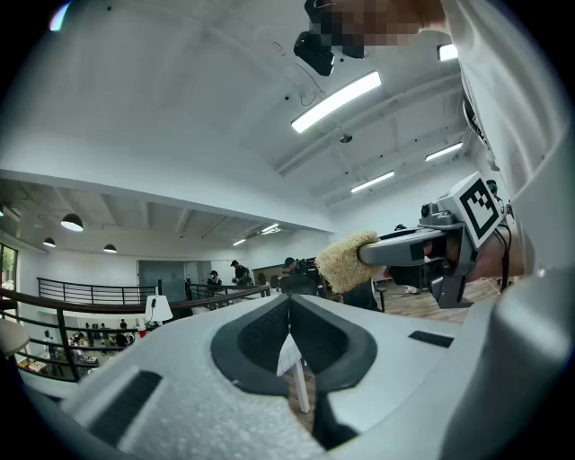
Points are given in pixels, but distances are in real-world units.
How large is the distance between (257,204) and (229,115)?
1.57 meters

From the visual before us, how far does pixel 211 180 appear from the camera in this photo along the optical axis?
1.66 meters

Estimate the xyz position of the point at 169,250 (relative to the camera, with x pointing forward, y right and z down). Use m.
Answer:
(4.583, -4.947, 0.911)

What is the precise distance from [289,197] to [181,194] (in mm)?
2162

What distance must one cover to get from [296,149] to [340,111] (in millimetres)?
1157

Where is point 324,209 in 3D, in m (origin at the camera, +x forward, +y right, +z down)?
(4.493, 1.243, -0.633)

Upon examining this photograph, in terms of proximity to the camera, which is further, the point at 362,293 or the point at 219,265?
the point at 219,265

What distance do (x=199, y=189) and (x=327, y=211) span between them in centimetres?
396.8

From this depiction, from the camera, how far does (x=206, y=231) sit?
217.67 inches

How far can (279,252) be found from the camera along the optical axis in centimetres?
589.4

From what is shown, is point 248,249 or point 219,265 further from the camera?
point 248,249

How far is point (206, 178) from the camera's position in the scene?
1601mm

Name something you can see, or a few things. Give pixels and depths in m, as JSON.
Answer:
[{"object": "scrubber", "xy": [347, 260], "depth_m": 0.165}]

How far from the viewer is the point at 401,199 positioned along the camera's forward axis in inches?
135.95

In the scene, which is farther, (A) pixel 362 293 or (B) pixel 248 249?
(B) pixel 248 249

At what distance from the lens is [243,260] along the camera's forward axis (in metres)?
6.49

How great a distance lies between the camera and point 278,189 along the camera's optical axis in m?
2.78

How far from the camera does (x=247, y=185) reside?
2152 mm
